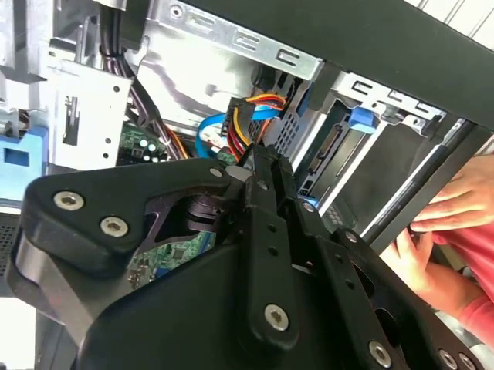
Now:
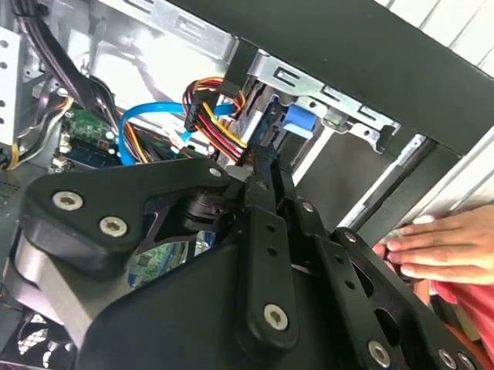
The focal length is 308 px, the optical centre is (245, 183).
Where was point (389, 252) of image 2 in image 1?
hidden
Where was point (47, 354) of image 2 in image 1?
hidden
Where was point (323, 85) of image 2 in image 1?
[390, 90]
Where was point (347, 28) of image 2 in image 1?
[416, 45]
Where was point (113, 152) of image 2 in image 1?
[148, 158]
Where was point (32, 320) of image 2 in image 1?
hidden
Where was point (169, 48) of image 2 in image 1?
[193, 53]
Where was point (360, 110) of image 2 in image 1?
[417, 106]
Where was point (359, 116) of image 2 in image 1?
[415, 111]
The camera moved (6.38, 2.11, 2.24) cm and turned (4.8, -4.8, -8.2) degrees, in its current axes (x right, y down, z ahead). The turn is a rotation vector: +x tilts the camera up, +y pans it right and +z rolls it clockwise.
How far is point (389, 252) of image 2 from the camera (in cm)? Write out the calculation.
Match in image 1: hidden, so can't triangulate
Depth by eye: about 41.6 cm
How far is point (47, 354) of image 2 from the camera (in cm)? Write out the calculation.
Match in image 1: hidden, so can't triangulate
Depth by eye: about 33.3 cm
